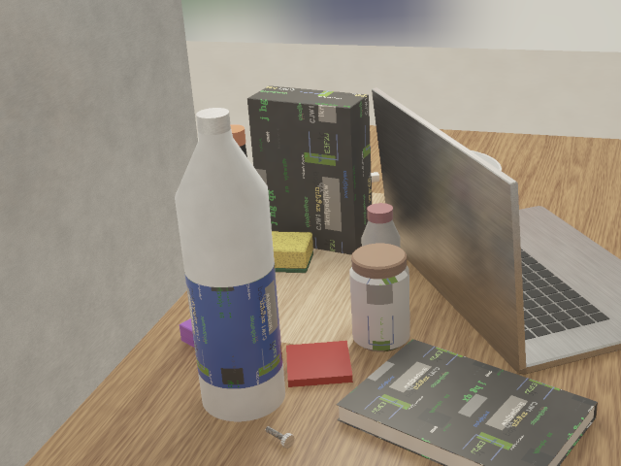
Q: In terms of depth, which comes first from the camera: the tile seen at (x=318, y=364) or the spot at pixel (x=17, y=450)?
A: The tile seen at (x=318, y=364), by the look of it.
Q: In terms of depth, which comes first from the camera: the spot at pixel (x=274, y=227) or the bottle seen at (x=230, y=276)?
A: The bottle seen at (x=230, y=276), by the look of it.
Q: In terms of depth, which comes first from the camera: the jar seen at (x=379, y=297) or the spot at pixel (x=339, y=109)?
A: The jar seen at (x=379, y=297), by the look of it.
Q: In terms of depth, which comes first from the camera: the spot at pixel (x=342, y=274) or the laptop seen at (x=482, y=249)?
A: The laptop seen at (x=482, y=249), by the look of it.
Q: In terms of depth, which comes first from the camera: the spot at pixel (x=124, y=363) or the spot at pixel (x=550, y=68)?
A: The spot at pixel (x=124, y=363), by the look of it.
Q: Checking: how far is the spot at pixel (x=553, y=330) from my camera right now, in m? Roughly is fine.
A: Maybe 1.00 metres.
